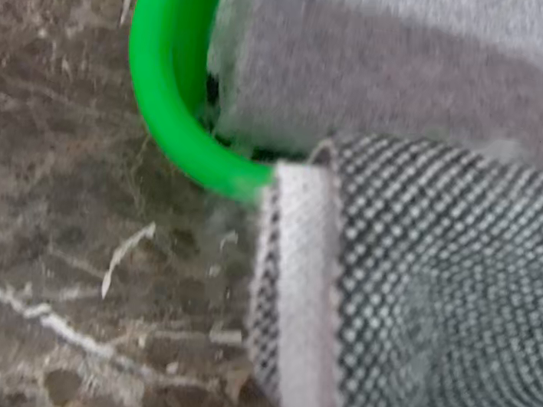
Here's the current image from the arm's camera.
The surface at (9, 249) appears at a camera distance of 29 centimeters.
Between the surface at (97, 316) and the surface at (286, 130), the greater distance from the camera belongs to the surface at (97, 316).
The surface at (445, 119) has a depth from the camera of 25 centimeters.
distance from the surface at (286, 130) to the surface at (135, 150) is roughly 12 centimeters
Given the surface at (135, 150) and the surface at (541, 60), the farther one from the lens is the surface at (135, 150).
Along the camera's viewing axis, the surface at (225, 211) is 32 centimeters out.
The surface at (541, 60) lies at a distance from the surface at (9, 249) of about 30 centimeters.
